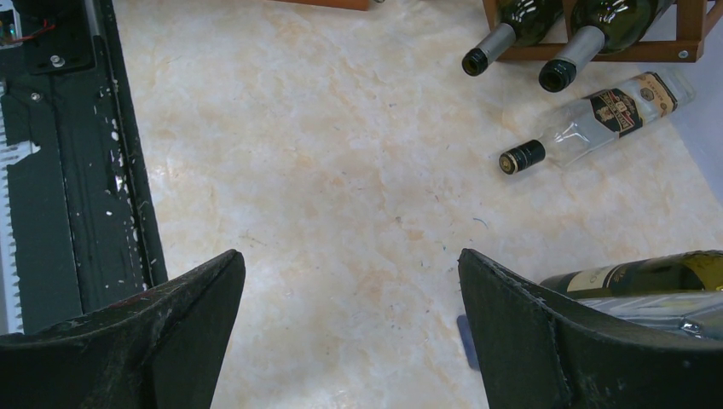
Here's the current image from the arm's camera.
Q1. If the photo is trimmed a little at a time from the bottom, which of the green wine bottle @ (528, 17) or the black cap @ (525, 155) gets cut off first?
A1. the black cap

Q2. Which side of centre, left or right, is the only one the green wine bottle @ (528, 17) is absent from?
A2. left

